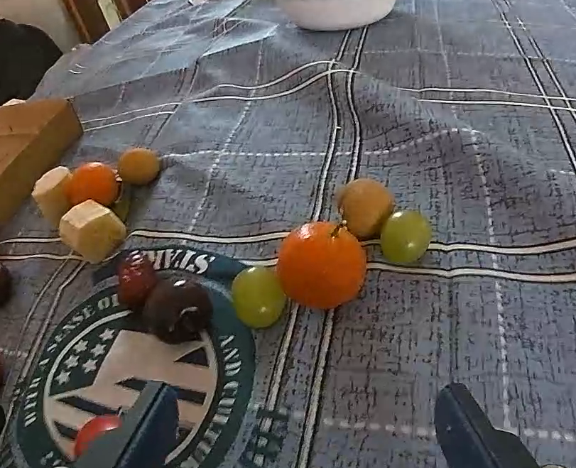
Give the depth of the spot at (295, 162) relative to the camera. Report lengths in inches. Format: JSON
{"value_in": 10.1}
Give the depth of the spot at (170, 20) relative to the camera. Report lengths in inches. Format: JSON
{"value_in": 21.9}
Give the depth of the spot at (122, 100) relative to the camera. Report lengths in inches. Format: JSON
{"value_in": 15.6}
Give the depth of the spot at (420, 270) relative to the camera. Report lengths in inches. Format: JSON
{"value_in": 7.3}
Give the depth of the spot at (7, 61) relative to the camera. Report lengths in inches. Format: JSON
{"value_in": 46.1}
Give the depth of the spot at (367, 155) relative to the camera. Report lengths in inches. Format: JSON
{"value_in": 9.8}
